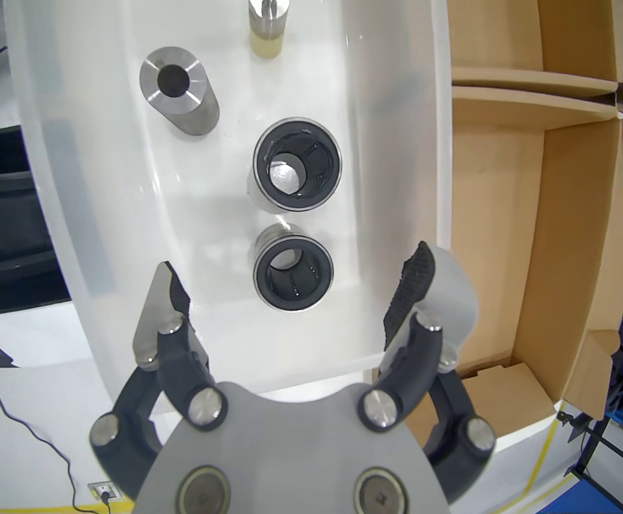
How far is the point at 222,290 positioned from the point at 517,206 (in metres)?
0.325

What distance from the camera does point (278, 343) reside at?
9.21 inches

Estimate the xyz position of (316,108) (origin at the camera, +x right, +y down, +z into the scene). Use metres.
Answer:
(0.010, -0.116, 0.193)

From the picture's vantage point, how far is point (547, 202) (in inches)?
9.46

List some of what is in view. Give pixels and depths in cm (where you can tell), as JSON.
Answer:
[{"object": "clear tray", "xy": [98, 208]}, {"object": "fat steel tube", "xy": [177, 98], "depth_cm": 13.3}, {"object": "small steel peg", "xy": [267, 21], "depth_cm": 13.7}]

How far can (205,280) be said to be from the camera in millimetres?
210

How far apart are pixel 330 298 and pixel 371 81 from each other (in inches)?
7.34

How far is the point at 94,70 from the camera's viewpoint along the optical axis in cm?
15.9

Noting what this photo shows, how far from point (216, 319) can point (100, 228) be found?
0.401 ft

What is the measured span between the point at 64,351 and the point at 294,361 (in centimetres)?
52.2

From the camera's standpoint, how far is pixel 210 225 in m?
0.200

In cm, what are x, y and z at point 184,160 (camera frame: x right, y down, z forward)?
(-9.6, -6.9, 18.6)

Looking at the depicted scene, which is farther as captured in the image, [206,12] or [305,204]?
[206,12]

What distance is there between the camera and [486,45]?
0.657 ft

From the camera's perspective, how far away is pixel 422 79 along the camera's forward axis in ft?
0.377

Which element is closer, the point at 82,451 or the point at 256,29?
the point at 256,29

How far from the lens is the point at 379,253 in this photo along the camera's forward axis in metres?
0.200
